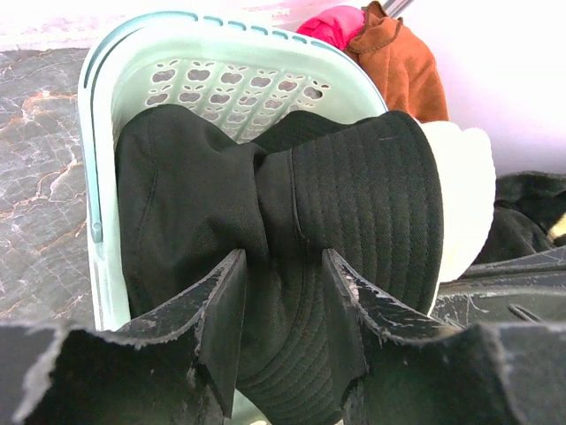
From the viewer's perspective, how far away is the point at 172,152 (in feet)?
0.523

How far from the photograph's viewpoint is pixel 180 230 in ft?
0.479

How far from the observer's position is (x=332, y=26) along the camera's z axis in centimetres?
41.0

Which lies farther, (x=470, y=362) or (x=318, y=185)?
(x=318, y=185)

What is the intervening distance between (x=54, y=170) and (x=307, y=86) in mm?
220

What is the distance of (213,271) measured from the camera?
0.116m

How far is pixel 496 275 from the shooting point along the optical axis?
5.87 inches

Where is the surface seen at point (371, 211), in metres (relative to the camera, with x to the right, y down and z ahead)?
(0.034, 0.000, 0.141)

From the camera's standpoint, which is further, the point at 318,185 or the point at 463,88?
the point at 463,88

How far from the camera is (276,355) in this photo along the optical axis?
0.518 feet

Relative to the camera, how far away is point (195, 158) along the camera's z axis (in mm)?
156

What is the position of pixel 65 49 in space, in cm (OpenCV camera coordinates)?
(-20.5, -15.0, 31.5)

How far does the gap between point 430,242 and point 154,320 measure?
105mm

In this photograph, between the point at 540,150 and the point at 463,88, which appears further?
the point at 463,88

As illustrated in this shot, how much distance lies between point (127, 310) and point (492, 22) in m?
0.570

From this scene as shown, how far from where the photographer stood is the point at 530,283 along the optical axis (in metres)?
0.142

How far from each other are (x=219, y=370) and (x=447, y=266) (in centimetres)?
10.7

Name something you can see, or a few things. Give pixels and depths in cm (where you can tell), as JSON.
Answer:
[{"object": "black hat", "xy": [370, 190], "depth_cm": 14.3}, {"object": "basket", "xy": [89, 176]}]
